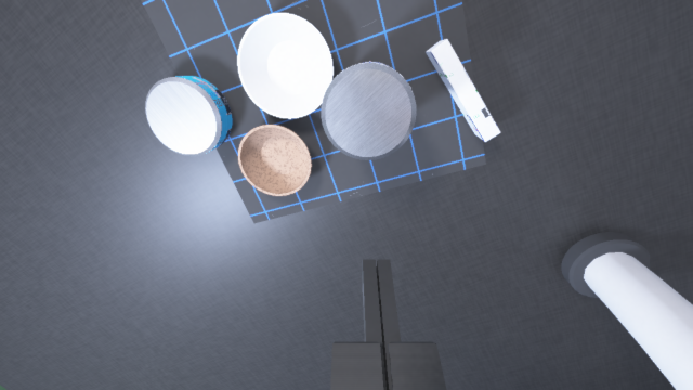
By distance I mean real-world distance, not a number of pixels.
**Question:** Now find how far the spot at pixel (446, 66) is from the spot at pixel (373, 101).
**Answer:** ~10 cm

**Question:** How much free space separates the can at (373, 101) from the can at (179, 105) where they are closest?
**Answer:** ~12 cm

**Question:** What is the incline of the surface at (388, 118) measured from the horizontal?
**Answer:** ~0°

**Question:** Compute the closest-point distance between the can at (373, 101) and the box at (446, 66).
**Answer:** ~3 cm

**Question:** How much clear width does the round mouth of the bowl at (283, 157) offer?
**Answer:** ~8 cm

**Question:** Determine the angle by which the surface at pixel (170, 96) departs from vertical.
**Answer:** ~90°

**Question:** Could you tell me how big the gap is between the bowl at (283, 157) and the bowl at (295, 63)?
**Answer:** ~1 cm

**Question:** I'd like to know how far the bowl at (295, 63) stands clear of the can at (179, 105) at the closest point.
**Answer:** ~4 cm

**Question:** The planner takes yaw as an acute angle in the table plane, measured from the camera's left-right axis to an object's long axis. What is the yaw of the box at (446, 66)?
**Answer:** ~52°

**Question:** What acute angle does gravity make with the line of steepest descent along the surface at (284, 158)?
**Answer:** ~90°

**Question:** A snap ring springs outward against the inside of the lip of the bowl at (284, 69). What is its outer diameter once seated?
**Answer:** ~9 cm

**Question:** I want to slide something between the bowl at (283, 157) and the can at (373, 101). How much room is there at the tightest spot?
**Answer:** ~5 cm

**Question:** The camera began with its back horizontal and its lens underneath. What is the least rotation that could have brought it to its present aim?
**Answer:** ~25°

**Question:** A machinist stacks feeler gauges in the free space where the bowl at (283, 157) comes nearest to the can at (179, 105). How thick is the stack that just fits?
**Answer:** ~2 cm

